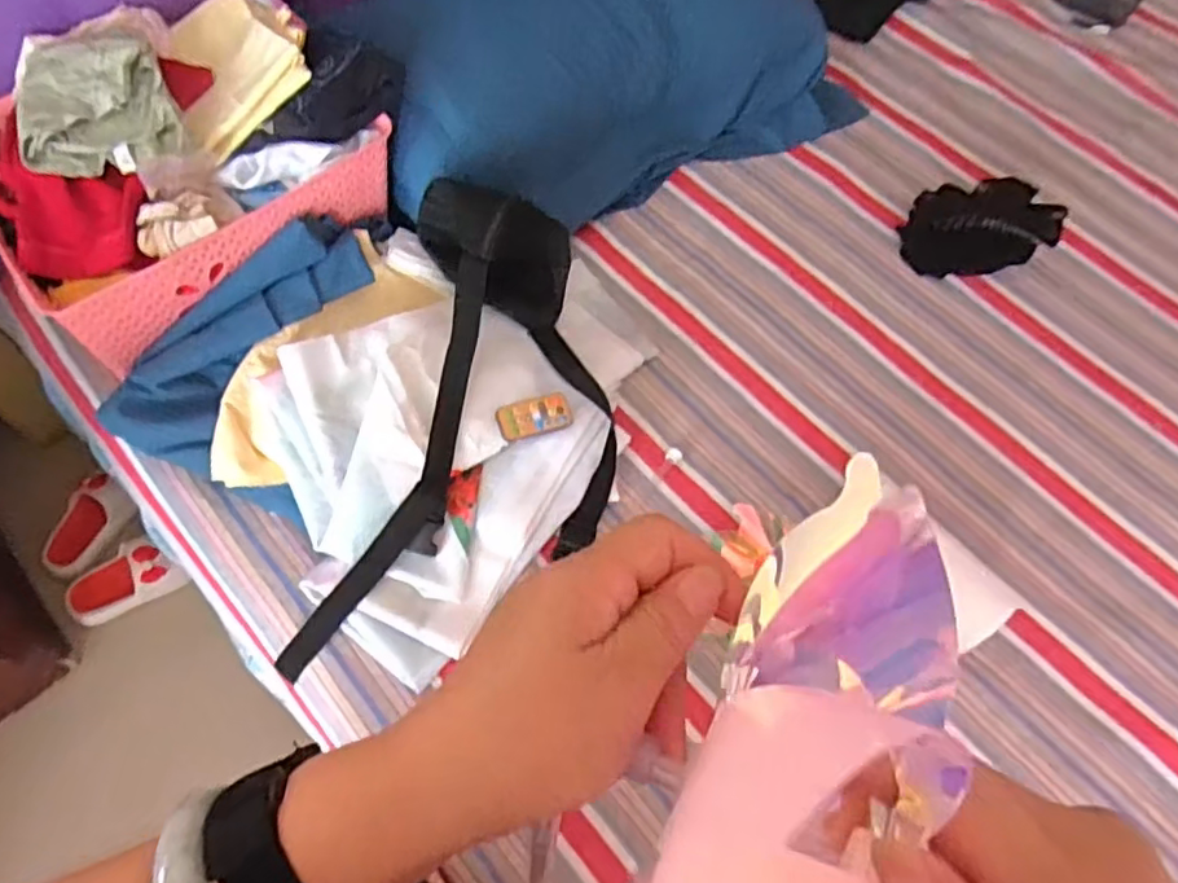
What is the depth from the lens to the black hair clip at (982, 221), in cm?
99.4
